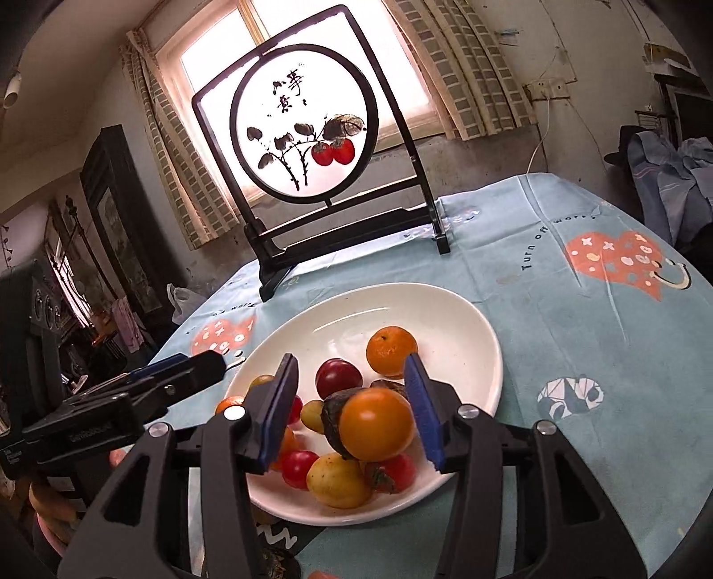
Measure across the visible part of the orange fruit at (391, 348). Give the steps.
Physical size ≈ 4.3 cm
Endpoints: (377, 372), (403, 329)
Size in pixels = √((403 - 377)² + (372 - 329)²) = 50 px
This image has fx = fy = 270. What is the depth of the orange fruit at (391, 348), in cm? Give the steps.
Depth = focal length × physical size / size in pixels = 270 × 4.3 / 50 = 23.2 cm
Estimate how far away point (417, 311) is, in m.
0.275
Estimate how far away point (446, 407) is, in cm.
8.1
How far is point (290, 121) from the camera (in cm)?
40.0
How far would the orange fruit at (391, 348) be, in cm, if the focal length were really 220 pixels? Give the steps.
Depth = focal length × physical size / size in pixels = 220 × 4.3 / 50 = 18.9 cm
